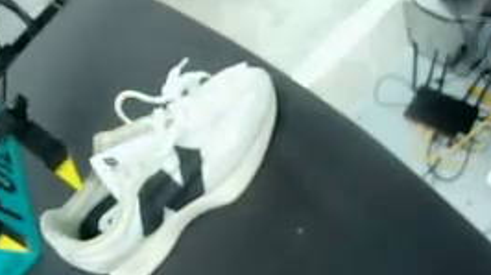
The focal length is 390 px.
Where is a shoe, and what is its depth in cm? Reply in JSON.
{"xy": [179, 161], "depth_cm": 36.9}
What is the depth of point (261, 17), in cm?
168.1
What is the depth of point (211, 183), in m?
0.383
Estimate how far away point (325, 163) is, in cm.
37.4
